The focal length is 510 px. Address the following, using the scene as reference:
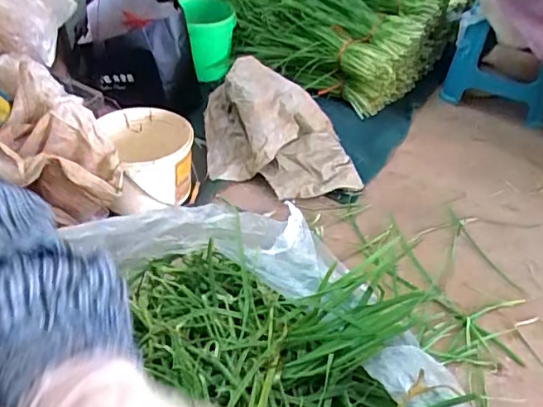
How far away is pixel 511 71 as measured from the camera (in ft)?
4.396

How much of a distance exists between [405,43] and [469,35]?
246 mm

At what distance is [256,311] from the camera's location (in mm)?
579

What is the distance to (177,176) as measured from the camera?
3.318 feet

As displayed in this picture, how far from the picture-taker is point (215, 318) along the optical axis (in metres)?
0.574

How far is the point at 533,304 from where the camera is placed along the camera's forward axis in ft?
3.073

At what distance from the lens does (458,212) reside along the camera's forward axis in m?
1.102

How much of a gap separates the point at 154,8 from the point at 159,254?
2.508ft

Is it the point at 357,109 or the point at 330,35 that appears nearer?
the point at 330,35

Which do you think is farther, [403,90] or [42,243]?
[403,90]

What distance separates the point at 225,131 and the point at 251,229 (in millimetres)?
583

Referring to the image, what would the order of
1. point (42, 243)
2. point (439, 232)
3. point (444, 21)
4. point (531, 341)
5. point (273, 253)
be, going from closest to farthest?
point (42, 243) → point (273, 253) → point (531, 341) → point (439, 232) → point (444, 21)

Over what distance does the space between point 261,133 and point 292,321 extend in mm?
572

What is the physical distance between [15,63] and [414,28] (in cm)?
80.5

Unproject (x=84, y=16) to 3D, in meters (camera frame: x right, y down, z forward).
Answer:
(-0.449, -0.451, 1.235)

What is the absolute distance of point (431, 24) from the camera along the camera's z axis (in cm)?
113.9

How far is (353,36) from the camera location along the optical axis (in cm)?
115.4

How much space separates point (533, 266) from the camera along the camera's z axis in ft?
3.283

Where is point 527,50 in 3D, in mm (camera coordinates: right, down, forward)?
(604, -360, 1217)

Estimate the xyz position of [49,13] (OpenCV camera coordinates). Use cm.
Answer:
(-44.1, -37.7, 101.8)

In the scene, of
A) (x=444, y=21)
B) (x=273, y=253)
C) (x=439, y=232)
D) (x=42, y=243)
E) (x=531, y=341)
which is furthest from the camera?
(x=444, y=21)

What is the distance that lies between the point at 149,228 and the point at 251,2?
72.3 centimetres

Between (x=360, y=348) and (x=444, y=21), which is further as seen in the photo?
(x=444, y=21)
